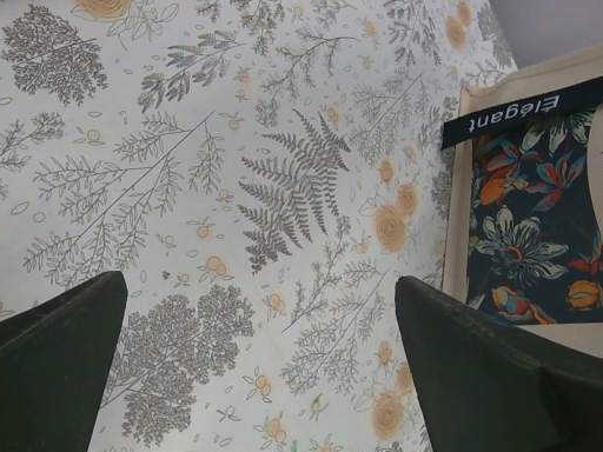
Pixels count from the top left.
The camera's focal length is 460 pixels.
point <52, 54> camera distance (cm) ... 27.2
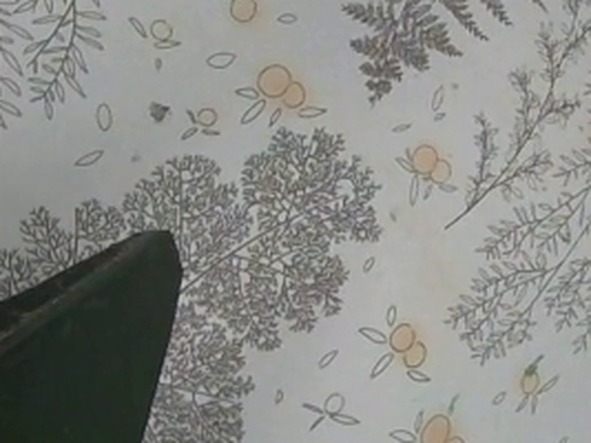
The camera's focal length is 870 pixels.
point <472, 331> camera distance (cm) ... 30.6
